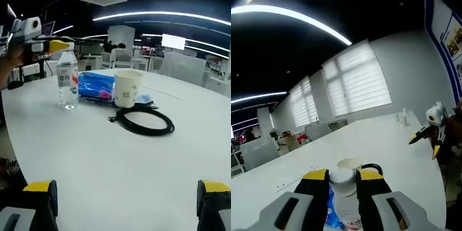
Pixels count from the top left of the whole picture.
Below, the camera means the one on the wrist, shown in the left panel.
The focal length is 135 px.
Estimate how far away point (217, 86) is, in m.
2.06
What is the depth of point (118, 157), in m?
0.21
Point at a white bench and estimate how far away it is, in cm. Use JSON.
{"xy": [163, 171], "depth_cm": 19.2}
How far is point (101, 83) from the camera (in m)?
0.39
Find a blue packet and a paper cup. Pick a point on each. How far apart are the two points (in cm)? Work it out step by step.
Blue packet: at (96, 86), depth ~ 38.1 cm
Paper cup: at (128, 87), depth ~ 30.5 cm
Gap in the image plane ~ 9.5 cm
Depth gap = 38.1 - 30.5 = 7.6 cm
Total distance = sqrt(gap in the image plane**2 + depth gap**2) = sqrt(9.5**2 + 7.6**2) = 12.2 cm
